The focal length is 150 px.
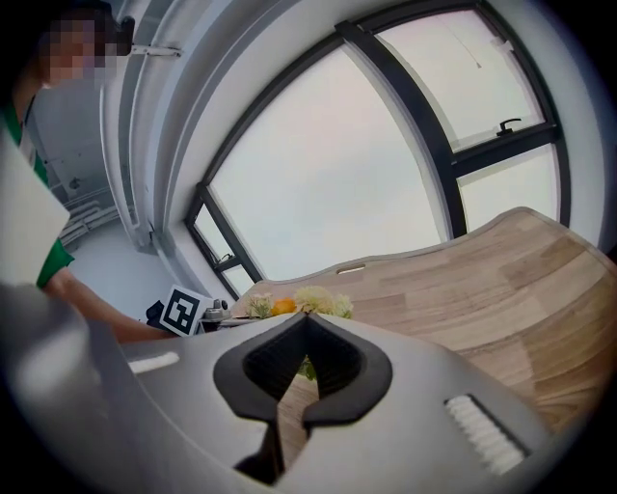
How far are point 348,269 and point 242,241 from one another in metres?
1.228

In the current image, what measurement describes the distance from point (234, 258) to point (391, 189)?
163.3 cm

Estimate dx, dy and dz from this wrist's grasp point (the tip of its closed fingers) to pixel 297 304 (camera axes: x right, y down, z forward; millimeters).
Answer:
(-10, 44, 109)

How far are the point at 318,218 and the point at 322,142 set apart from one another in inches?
18.60

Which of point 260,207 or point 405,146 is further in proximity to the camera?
point 260,207

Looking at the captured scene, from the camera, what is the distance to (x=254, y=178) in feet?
3.420

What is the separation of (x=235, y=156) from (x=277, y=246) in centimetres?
84.1

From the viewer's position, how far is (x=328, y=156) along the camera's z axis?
2.505 ft

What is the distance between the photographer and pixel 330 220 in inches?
36.91

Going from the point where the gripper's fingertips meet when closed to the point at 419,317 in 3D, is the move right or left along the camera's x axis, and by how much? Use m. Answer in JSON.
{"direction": "right", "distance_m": 0.235}

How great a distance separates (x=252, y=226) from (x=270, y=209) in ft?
1.000

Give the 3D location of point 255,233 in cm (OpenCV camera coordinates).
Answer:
(-49.0, -8.3, 130.7)

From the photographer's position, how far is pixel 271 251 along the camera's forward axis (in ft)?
4.352

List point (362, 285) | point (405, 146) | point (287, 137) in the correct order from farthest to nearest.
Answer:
point (287, 137) > point (405, 146) > point (362, 285)

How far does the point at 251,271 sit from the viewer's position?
4.754 ft

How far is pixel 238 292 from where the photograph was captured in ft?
6.844

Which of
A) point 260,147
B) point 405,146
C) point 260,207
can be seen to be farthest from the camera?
point 260,207

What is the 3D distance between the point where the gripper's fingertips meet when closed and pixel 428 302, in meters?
0.315

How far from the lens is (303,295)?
21.4 centimetres

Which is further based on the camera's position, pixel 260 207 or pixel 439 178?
pixel 260 207

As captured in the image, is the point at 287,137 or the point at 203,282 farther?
the point at 203,282

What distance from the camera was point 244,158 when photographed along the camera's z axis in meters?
1.000

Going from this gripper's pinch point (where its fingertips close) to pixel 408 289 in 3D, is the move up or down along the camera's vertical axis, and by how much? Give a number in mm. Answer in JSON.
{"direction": "down", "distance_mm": 67}

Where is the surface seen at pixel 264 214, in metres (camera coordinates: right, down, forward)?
(-0.363, -0.225, 1.161)

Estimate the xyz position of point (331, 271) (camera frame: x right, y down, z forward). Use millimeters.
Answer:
(96, 127, 610)

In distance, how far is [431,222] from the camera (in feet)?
2.181

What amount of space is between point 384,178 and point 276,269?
119.6 cm
